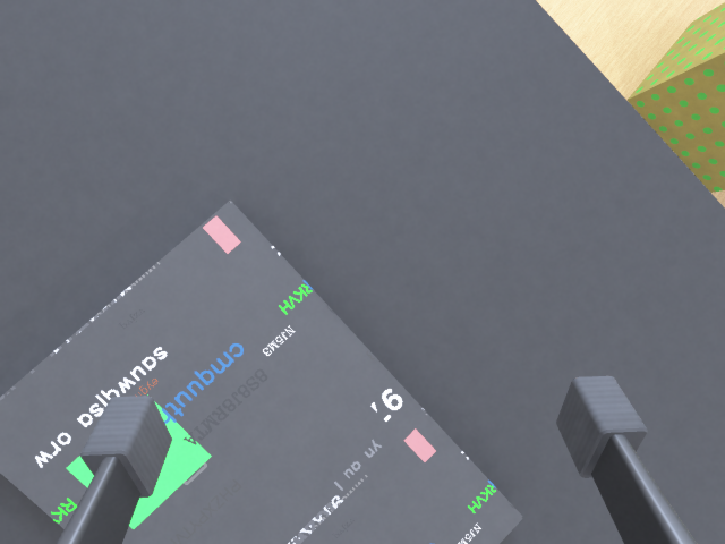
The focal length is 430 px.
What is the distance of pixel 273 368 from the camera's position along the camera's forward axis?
21.2cm

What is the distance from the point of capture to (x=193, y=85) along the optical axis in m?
0.217

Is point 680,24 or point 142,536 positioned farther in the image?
point 680,24

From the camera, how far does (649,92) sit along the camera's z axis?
1.238 meters

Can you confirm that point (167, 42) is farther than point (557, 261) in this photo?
No

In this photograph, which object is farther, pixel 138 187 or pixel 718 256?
pixel 718 256

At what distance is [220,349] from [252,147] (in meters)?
0.103

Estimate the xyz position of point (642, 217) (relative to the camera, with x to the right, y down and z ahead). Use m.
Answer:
(0.171, -0.033, 0.263)

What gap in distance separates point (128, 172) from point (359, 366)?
0.491 feet

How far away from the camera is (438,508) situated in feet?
0.747

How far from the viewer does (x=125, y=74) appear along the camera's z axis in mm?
212

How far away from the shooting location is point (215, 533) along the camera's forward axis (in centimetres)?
20.8

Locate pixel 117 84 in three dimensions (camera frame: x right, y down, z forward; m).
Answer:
(-0.120, -0.092, 0.211)

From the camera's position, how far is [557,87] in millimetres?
252

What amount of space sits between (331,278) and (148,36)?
0.150m

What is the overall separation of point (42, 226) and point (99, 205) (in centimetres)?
2.7

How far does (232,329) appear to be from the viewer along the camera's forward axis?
208mm
